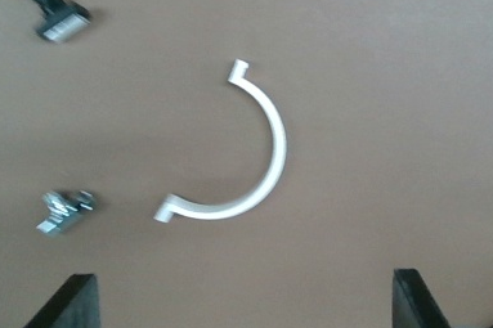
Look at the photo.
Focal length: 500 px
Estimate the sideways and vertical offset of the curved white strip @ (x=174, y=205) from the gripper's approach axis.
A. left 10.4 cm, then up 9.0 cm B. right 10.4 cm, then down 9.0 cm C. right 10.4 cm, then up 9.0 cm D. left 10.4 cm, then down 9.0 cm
D
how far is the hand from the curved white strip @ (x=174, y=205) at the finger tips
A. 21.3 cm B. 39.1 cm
B
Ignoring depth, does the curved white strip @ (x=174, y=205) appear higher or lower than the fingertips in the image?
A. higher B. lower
A
